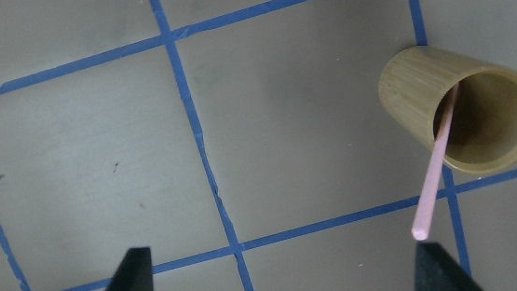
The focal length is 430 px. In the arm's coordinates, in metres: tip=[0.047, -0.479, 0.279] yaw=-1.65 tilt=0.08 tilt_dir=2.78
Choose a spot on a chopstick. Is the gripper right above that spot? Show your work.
Chopstick: at (435, 173)
Going straight down, the gripper lands at: (267, 107)
Error right in the picture ≈ 0.107 m
Error up in the picture ≈ -0.014 m
Picture right, in the arm's axes = (cos(yaw), sin(yaw)) = (cos(-1.65), sin(-1.65)) = (-0.079, -0.997)
Picture up, in the arm's axes = (-sin(yaw), cos(yaw)) = (0.997, -0.079)
Move = error right × picture right + error up × picture up = 0.107 × (-0.079, -0.997) + (-0.014) × (0.997, -0.079) = (-0.022, -0.106) m
Goal = tip + move = (0.047, -0.479) + (-0.022, -0.106) = (0.025, -0.585) m
Length of the move = √((-0.022)² + (-0.106)²) = 0.108 m
Lined up (within 0.02 m)? 0.108 ≥ 0.02, so no
